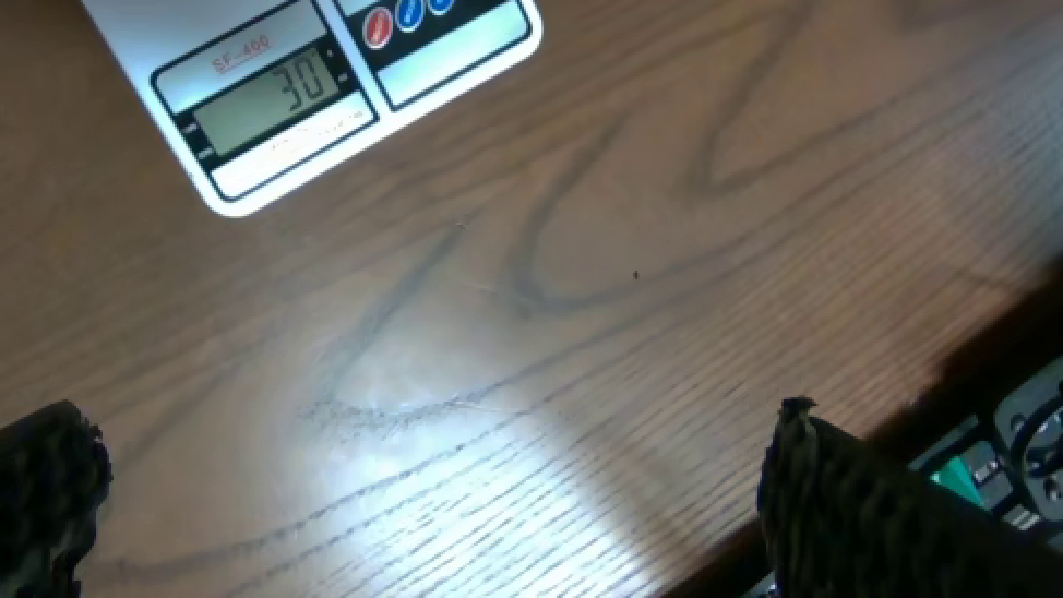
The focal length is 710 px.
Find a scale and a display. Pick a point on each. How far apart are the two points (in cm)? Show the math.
Scale: at (295, 51), depth: about 26.8 cm
Display: at (282, 94), depth: about 27.0 cm
Difference across the image: about 1.7 cm
Depth difference = 27.0 - 26.8 = 0.2 cm
Straight-line distance = sqrt(difference across the image^2 + depth difference^2) = sqrt(1.7^2 + 0.2^2) = 1.7 cm
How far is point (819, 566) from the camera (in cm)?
8.6
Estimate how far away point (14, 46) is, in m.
0.267
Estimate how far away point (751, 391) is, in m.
0.331
